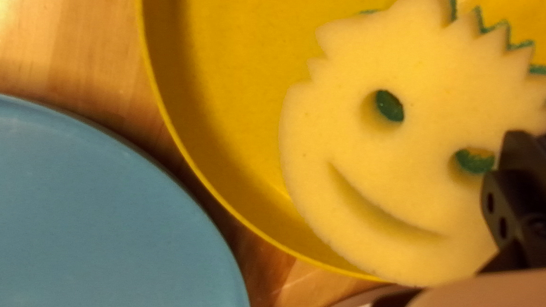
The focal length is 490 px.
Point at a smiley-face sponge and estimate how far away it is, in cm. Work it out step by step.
Position in the image: (408, 106)
Opposite edges: (340, 254), (479, 13)
Size in pixels = sqrt((479 - 340)^2 + (254 - 13)^2) = 278 px
Physical size ≈ 8.9 cm
Depth = focal length * physical size / size in pixels = 490 * 8.9 / 278 = 15.7 cm
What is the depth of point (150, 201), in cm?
24.6
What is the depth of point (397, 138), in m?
0.15
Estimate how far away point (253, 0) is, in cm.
20.7
